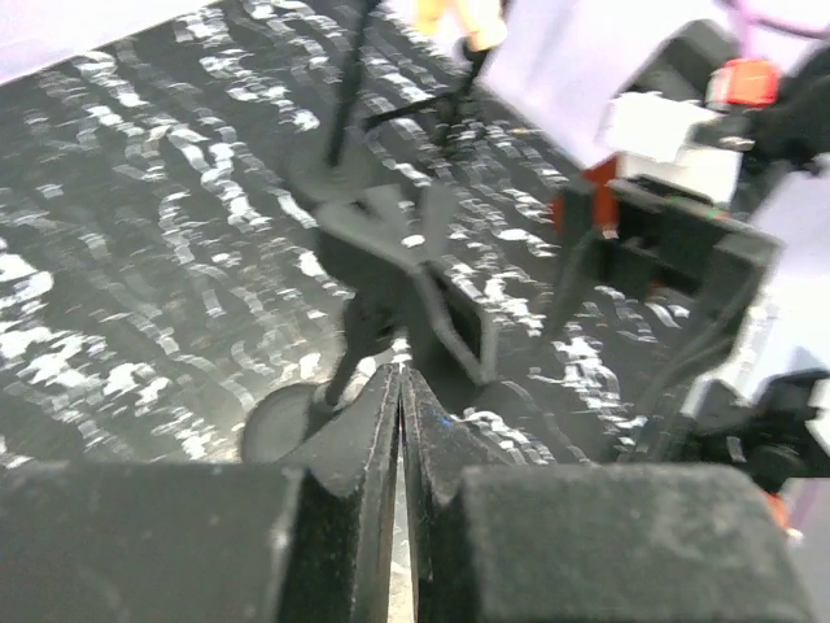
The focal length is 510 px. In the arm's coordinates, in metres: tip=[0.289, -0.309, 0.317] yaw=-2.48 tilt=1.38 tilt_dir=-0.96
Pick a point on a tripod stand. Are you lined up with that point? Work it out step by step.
Tripod stand: pixel (330, 168)
Going straight down, the gripper lands at: (297, 512)
Error right in the image ≈ -0.005 m (as if seen from straight overhead; perspective puts the point's pixel right of the landing spot)
Error up in the image ≈ 0.341 m
Image right, in the arm's axes = (cos(yaw), sin(yaw)) = (cos(-2.48), sin(-2.48)) = (-0.789, -0.614)
Image up, in the arm's axes = (-sin(yaw), cos(yaw)) = (0.614, -0.789)
Move = error right × image right + error up × image up = -0.005 × (-0.789, -0.614) + 0.341 × (0.614, -0.789) = (0.213, -0.266) m
Target = tip + move = (0.289, -0.309) + (0.213, -0.266) = (0.502, -0.575) m
Distance to move = √(0.213² + (-0.266)²) = 0.341 m
Lined up (within 0.02 m)? 0.341 ≥ 0.02, so no
